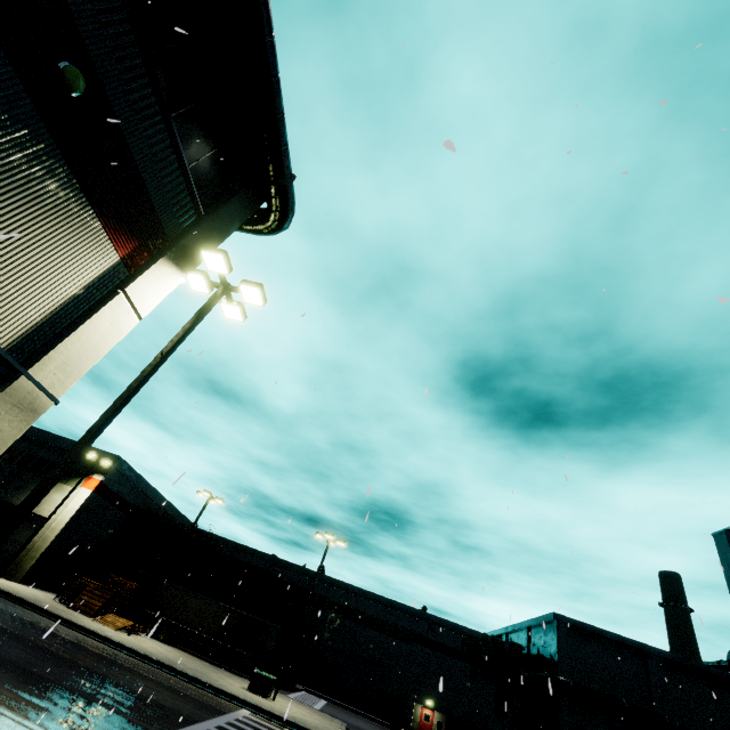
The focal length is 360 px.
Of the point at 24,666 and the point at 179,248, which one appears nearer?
the point at 179,248

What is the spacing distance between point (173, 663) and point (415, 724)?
1261 inches

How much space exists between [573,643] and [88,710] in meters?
52.7

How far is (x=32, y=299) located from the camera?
664cm

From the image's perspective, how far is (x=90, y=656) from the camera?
16422 millimetres

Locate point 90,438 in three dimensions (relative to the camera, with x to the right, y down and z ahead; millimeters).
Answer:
(-5555, 1490, 7391)

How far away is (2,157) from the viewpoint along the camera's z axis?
18.8ft

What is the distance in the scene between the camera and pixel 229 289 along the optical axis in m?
10.6

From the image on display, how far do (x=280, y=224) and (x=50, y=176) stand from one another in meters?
7.02

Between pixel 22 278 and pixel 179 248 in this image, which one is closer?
pixel 22 278

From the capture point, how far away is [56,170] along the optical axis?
21.4 ft

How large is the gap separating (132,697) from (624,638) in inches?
2130

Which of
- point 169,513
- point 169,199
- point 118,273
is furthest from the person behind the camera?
point 169,513

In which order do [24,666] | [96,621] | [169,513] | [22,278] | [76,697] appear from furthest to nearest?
1. [169,513]
2. [96,621]
3. [24,666]
4. [76,697]
5. [22,278]

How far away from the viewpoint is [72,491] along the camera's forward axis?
30531 millimetres

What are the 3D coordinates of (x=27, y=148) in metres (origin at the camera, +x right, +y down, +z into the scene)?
(-5.57, -3.57, 6.03)

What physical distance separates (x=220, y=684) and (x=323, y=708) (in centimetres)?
1620

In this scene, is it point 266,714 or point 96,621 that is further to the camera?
point 96,621

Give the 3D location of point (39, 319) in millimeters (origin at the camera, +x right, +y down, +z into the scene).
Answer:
(-6102, -844, 6840)

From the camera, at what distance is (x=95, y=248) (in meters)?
7.54

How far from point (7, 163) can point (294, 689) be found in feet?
150

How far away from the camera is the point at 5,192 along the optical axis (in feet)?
19.3

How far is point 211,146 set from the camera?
10172 millimetres
